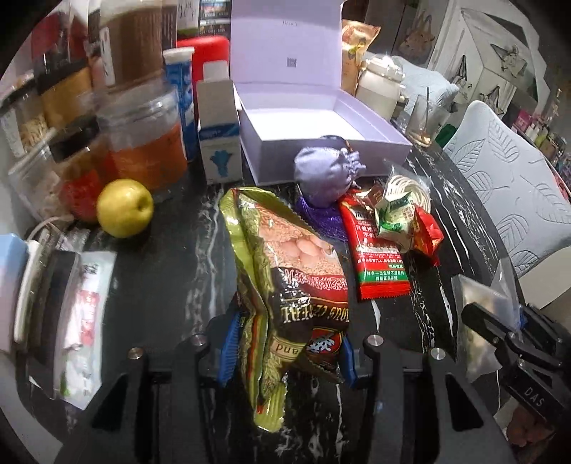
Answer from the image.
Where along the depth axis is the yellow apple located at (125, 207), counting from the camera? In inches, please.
5.7 in
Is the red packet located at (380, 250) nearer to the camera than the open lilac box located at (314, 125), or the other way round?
the red packet
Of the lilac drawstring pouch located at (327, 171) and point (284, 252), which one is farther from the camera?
the lilac drawstring pouch located at (327, 171)
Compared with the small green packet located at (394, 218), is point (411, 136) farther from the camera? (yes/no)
yes
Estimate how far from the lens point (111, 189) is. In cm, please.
14.2 cm
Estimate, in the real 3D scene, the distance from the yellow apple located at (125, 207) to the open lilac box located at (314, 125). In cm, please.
31.7 cm
